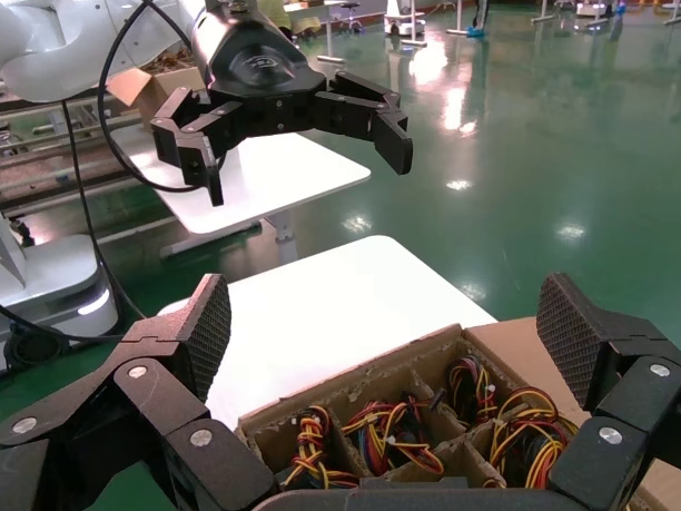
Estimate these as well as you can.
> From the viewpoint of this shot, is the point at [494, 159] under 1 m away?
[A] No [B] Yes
A
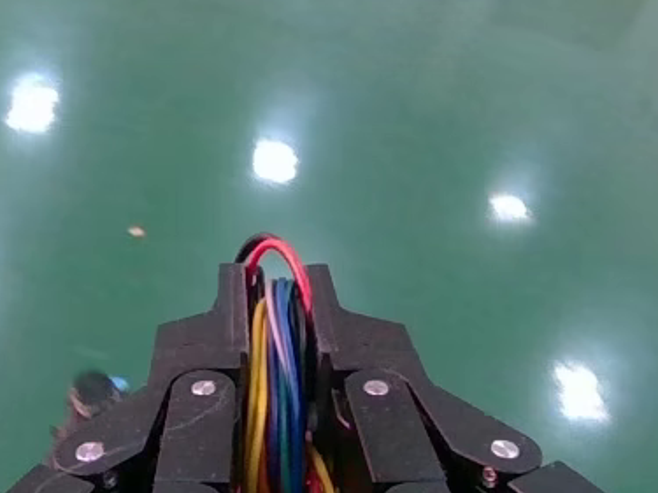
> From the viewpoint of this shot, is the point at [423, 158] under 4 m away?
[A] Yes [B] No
A
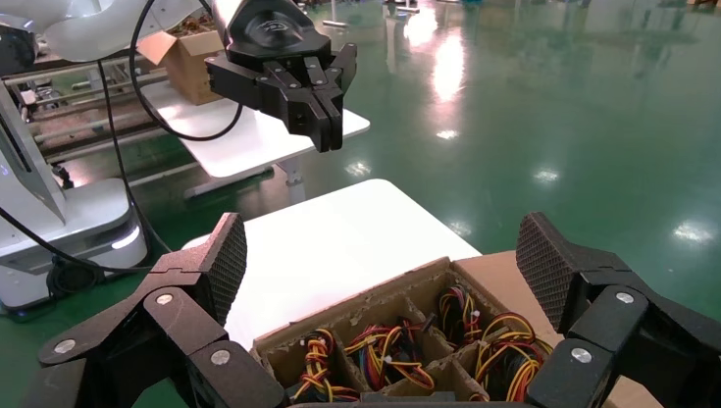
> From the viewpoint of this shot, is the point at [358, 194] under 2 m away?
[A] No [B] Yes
B
